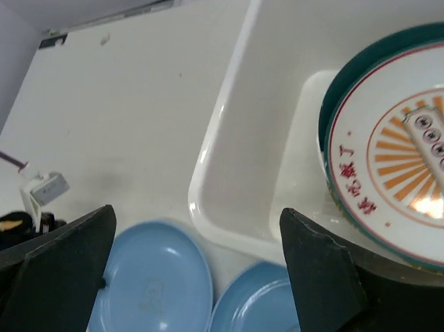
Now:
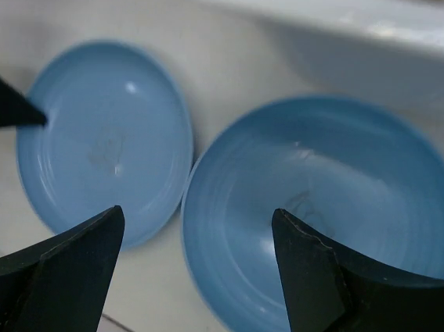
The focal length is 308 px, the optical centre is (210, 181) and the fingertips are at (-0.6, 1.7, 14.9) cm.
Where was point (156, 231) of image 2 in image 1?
out of view
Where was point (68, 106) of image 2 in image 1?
[124, 267]
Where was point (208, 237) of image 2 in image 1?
out of view
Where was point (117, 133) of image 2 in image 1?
[159, 283]
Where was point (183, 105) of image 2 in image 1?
[205, 262]
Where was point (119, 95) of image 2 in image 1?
[160, 256]
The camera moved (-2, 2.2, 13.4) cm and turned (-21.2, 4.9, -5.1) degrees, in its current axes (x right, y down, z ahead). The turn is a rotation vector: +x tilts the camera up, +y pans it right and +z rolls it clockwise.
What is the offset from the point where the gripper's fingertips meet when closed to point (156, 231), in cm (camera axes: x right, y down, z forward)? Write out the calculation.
Match in image 1: out of view, so can't triangulate
Depth by eye ≈ 27.2 cm
Right of the camera = (x - centre x) * depth / focal length = (156 - 210) * 27.2 / 308 = -4.8 cm
Down from the camera = (y - centre y) * depth / focal length = (231 - 181) * 27.2 / 308 = 4.4 cm
From the fingertips = (right, down, depth) - fingertips = (-4.8, 4.4, 27.2) - (-0.6, 1.7, 14.9) = (-4.2, 2.7, 12.3) cm
Between the fingers? no
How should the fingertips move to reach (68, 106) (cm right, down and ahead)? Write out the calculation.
Match in image 1: (124, 267)
Lens distortion: small
Without the rotation = (124, 267) rotated by (21.2, -4.9, 5.1) degrees = (95, 143)
Disparity in y = 143 - 106 = 37 px
Pixels from centre = 143 - 181 = -38 px
Depth = (focal length * move down - pixels from centre * move ahead) / disparity = (308 * 2.2 - (-38) * 13.4) / 37 = (677.6 - (-509.2)) / 37 = 1186.8 / 37 = 32.1 cm
Right of the camera ≈ -15.0 cm
Down from the camera ≈ -7.9 cm
From the fingertips = (right, down, depth) - fingertips = (-15.0, -7.9, 32.1) - (-0.6, 1.7, 14.9) = (-14.4, -9.6, 17.2) cm
Between the fingers? no
